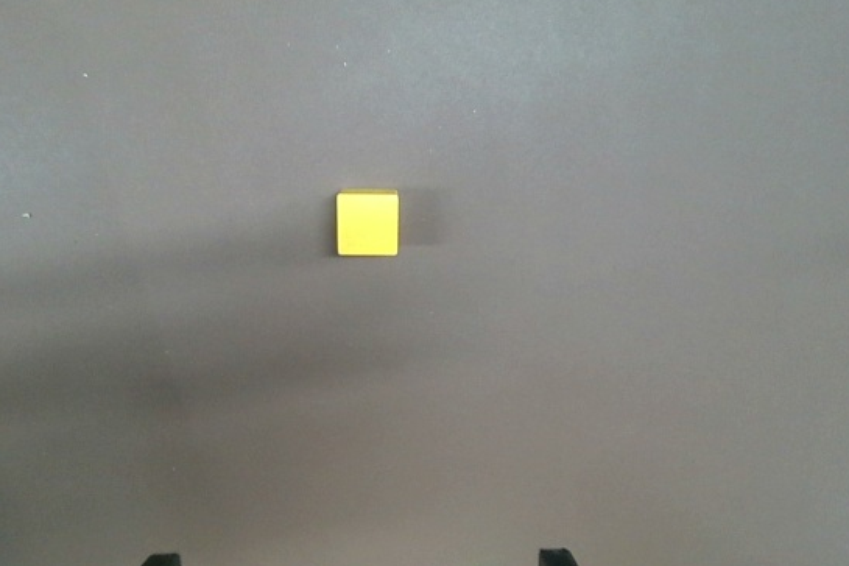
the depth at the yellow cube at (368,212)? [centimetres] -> Approx. 48.5 cm
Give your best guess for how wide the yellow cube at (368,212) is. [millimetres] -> Approx. 49 mm
